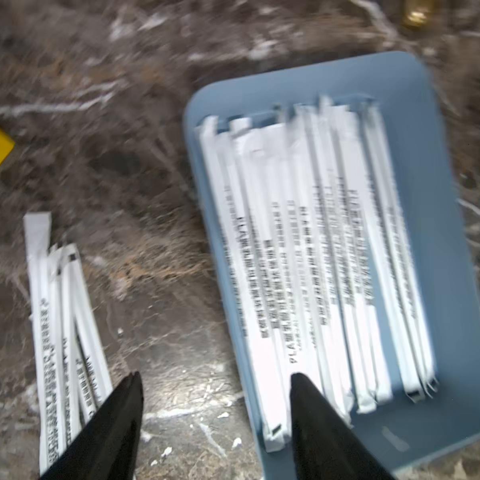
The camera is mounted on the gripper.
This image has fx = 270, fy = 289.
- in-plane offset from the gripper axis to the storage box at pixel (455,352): right 20 centimeters, down 9 centimeters
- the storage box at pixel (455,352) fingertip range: 24 centimeters
